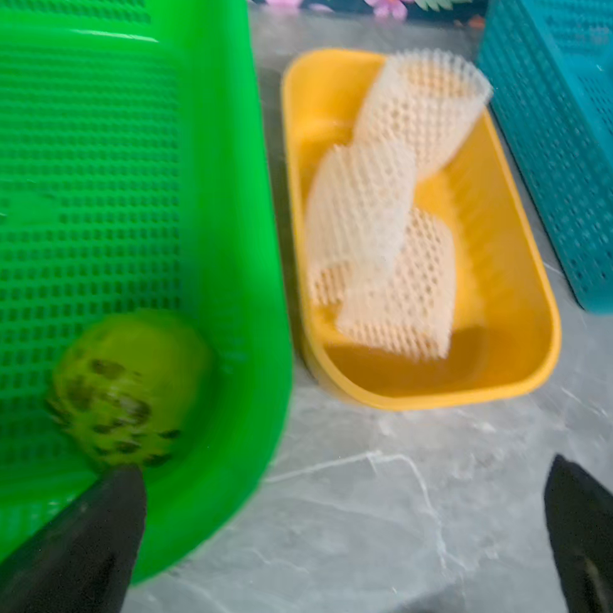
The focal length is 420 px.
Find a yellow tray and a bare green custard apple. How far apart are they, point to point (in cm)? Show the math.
Yellow tray: at (501, 359), depth ≈ 28.4 cm
Bare green custard apple: at (128, 378), depth ≈ 17.3 cm
Gap in the image plane ≈ 19.3 cm
Depth gap = 28.4 - 17.3 = 11.1 cm
Straight-line distance = √(gap in the image plane² + depth gap²) = √(19.3² + 11.1²) = 22.3 cm
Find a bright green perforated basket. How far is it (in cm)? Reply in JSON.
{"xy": [19, 171], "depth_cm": 27.4}
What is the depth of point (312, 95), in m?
0.337
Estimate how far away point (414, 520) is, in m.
0.250
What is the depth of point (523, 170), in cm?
38.9
